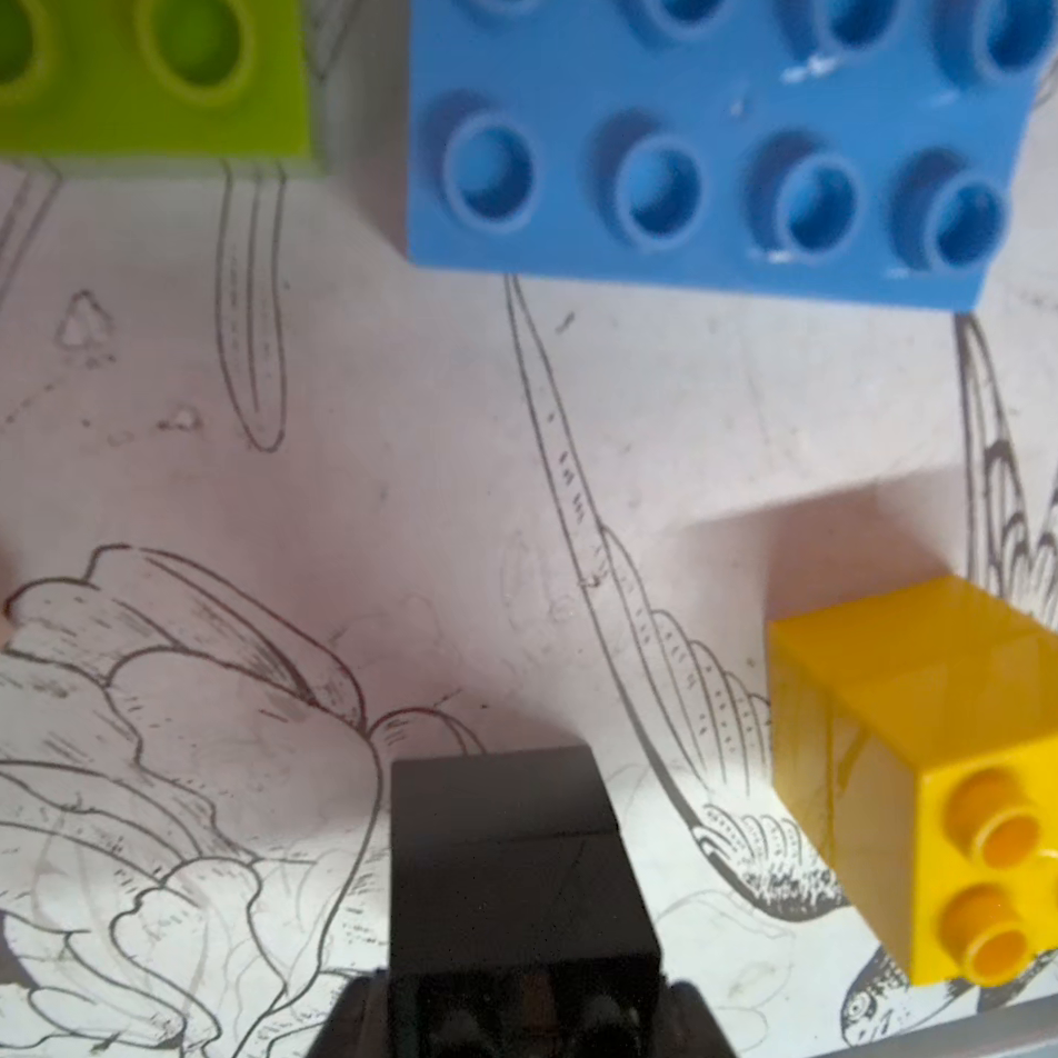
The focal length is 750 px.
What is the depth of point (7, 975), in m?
0.12
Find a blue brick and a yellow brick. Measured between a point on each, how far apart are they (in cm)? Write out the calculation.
Blue brick: at (739, 118), depth ≈ 6.5 cm
Yellow brick: at (976, 780), depth ≈ 8.2 cm
Offset across the image ≈ 6.6 cm
Depth offset = 8.2 − 6.5 = 1.7 cm
Distance = √(offset across the image² + depth offset²) = √(6.6² + 1.7²) = 6.8 cm
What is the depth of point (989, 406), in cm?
10.1
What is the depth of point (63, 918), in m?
0.11
